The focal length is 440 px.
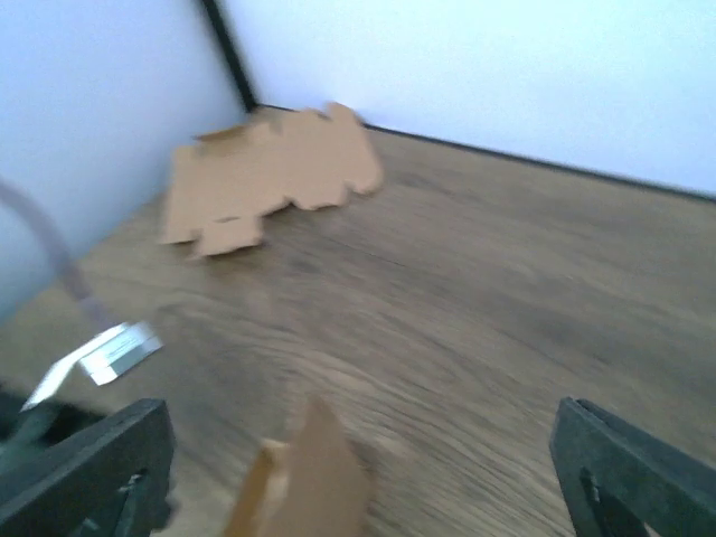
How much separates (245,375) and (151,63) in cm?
55.6

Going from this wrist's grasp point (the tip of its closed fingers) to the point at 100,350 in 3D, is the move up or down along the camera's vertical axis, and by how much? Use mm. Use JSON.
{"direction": "down", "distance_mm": 22}

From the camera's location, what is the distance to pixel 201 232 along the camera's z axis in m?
0.626

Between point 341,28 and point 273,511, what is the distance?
641 millimetres

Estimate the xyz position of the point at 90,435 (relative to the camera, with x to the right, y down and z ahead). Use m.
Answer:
(-0.045, 0.028, 0.073)

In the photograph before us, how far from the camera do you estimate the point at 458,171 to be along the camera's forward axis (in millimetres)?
609

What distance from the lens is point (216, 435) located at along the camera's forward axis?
1.407ft

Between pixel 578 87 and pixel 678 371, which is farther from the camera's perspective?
pixel 578 87

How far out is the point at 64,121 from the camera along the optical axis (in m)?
0.633

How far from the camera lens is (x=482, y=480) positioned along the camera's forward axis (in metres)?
0.358

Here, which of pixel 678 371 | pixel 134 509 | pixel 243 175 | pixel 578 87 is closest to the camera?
pixel 134 509

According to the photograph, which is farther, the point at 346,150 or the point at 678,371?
the point at 346,150

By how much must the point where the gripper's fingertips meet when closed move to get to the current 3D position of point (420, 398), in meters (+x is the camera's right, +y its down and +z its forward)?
(0.059, 0.089, 0.318)

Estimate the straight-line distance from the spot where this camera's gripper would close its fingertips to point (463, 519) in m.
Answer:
0.309

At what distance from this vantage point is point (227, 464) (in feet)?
1.339

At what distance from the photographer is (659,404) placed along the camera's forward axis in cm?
36.7

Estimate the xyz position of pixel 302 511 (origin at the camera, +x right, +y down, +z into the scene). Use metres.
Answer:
(-0.029, 0.131, 0.234)

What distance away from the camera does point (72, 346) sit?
0.542m

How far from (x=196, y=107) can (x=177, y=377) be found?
53.4 centimetres

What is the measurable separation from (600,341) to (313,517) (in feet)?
1.026

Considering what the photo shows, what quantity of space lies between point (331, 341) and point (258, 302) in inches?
4.45

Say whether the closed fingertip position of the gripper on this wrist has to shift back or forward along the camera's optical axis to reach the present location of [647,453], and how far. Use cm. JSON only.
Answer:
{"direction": "back", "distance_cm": 2.8}

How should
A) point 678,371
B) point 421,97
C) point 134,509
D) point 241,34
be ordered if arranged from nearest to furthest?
point 134,509, point 678,371, point 421,97, point 241,34

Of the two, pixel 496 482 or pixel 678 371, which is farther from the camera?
pixel 678 371

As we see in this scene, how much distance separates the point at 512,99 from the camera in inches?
22.46

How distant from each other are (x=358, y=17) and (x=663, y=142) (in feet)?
1.398

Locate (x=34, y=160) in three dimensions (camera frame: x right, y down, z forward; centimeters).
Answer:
(-45.9, -15.4, 61.6)
